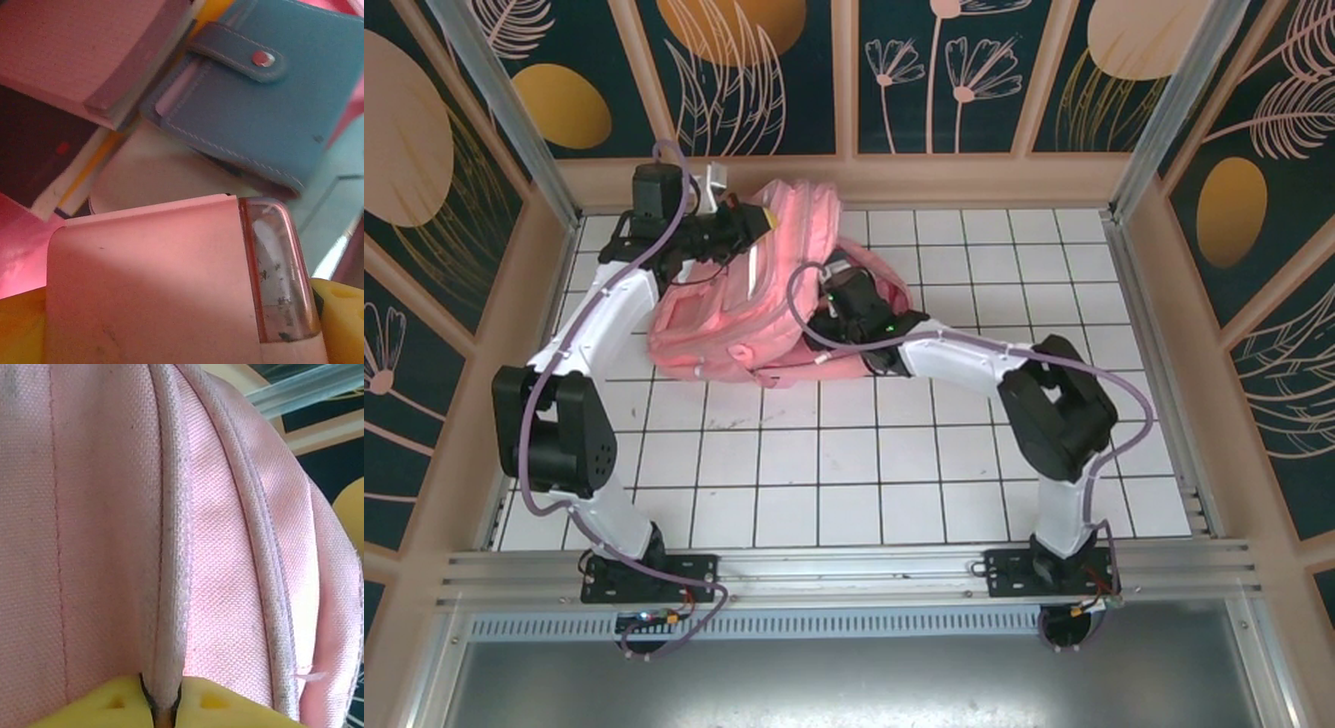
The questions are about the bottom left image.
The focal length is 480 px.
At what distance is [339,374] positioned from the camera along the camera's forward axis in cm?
76.3

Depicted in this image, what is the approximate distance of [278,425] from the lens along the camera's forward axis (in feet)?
2.74

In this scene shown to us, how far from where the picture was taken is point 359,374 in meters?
0.76

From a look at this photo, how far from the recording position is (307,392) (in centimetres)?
79.2

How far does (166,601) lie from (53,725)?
27 millimetres

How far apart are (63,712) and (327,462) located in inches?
30.85

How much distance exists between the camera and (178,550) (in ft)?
0.28

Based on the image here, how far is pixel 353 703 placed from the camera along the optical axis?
2.547 ft

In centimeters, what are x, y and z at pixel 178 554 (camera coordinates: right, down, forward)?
(-0.1, 0.1, 8.5)

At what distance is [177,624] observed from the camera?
8.2 cm

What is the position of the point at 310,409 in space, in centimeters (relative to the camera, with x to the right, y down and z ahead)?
(21.5, -23.0, 81.0)

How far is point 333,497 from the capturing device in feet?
2.60

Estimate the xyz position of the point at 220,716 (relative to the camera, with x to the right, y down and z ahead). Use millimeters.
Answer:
(6, 27, 76)

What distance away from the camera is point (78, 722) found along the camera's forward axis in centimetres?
7.3
